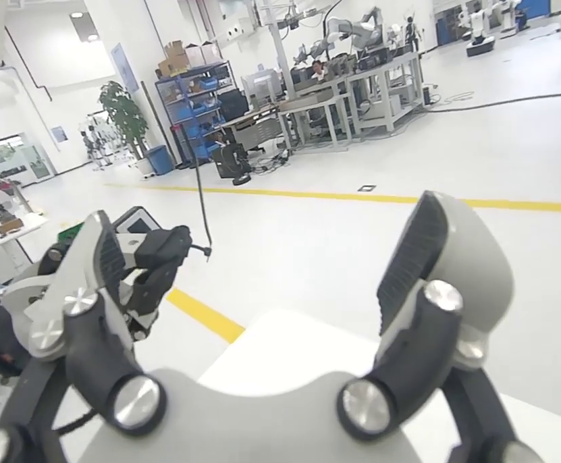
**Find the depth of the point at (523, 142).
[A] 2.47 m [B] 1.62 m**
A

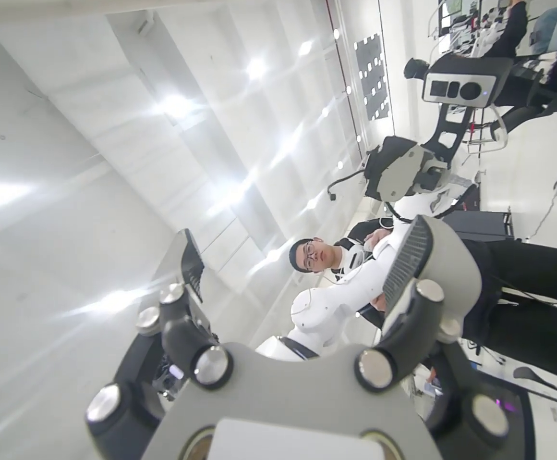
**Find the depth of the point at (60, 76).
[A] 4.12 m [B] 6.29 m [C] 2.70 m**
C

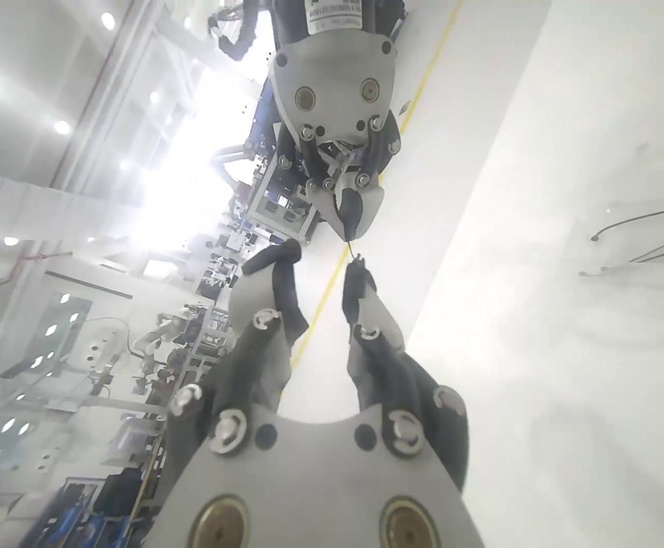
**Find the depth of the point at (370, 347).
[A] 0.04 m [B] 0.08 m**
B

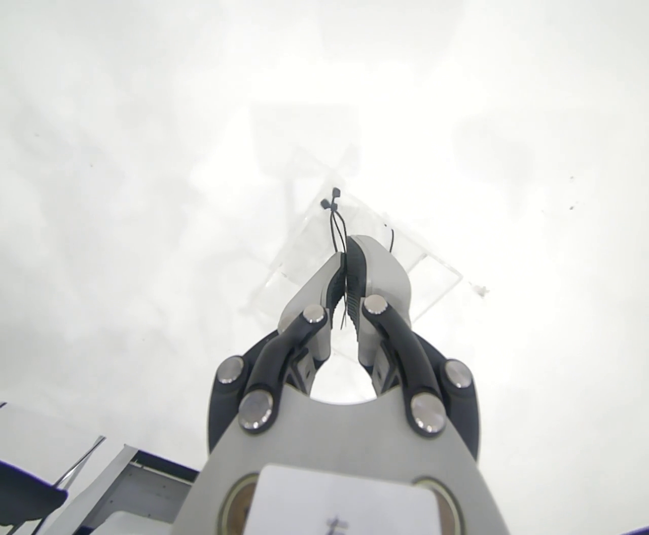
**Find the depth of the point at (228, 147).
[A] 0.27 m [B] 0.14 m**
B

